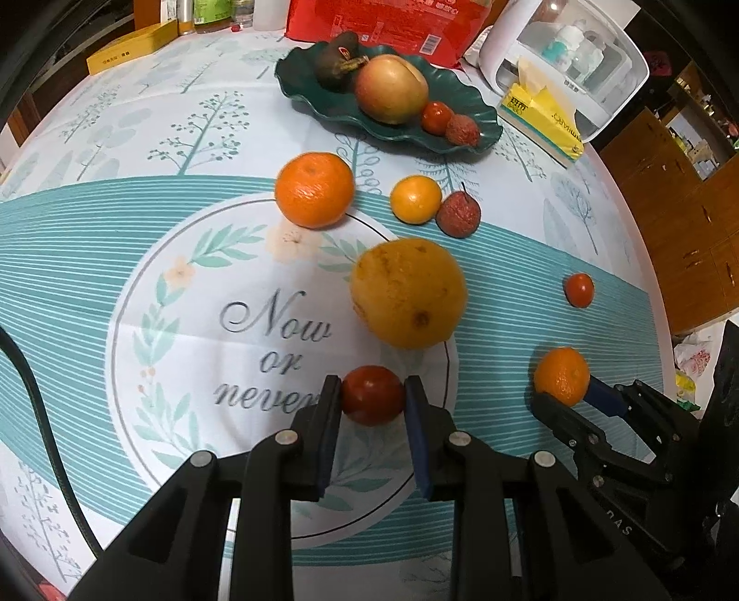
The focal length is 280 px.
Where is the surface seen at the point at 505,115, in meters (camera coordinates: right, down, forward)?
(0.192, -0.276, 0.291)

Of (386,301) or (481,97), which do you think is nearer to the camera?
(386,301)

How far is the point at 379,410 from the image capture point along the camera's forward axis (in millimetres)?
108

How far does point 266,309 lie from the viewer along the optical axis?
0.142m

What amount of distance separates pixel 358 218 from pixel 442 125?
131 millimetres

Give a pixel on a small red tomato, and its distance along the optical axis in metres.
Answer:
[372, 394], 0.108 metres

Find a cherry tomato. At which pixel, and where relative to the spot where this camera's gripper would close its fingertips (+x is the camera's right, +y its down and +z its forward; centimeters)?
[578,290], offset (17.6, -5.4, 5.8)

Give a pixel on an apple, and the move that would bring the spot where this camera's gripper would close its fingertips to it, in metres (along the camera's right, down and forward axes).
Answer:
[390,88], offset (0.018, -0.207, 0.038)

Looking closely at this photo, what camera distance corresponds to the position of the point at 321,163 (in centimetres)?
13.7

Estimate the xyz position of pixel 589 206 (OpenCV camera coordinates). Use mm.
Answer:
(310, -149, 286)

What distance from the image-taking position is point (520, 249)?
0.676 feet

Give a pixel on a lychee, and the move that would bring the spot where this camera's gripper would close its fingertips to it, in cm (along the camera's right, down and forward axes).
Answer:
(457,216), offset (5.9, -9.8, 3.9)

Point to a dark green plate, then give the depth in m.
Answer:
[309,84], 0.205 m

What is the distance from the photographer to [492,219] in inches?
8.19

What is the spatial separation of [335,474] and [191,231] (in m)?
0.160

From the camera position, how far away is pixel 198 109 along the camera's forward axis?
17.8cm

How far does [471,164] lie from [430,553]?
1.003 feet

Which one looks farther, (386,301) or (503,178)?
(503,178)

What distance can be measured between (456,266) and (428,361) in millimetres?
57

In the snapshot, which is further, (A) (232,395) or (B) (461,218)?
(B) (461,218)

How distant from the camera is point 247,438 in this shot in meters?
0.119

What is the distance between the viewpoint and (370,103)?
18.5cm
